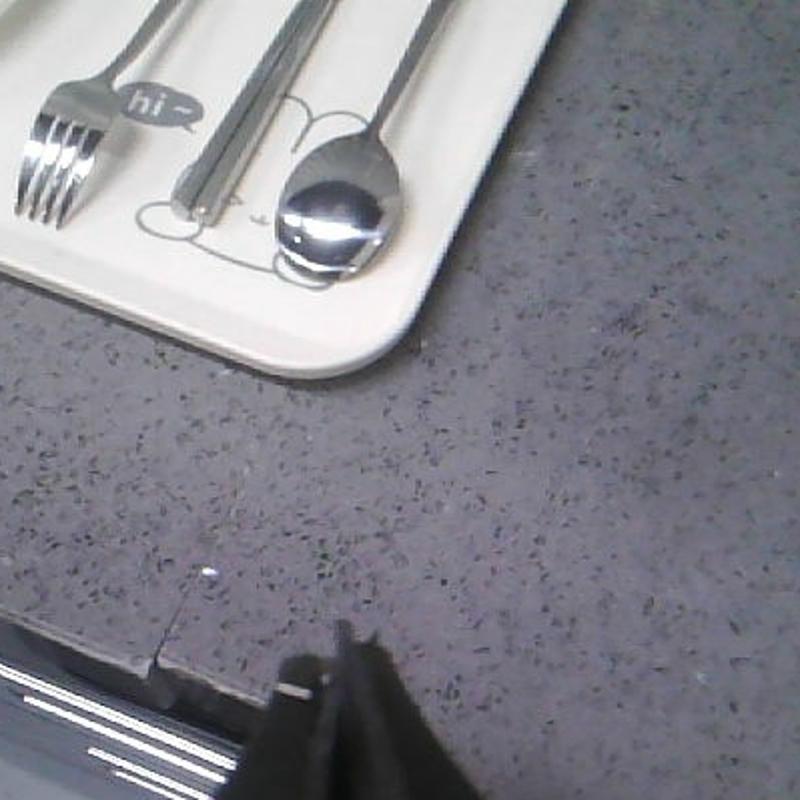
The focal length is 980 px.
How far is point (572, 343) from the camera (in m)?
0.290
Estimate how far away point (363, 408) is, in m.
0.282
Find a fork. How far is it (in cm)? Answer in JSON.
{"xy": [77, 115], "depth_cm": 31.2}
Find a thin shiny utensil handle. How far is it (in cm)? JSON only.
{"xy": [201, 195], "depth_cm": 30.9}
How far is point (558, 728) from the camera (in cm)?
24.1
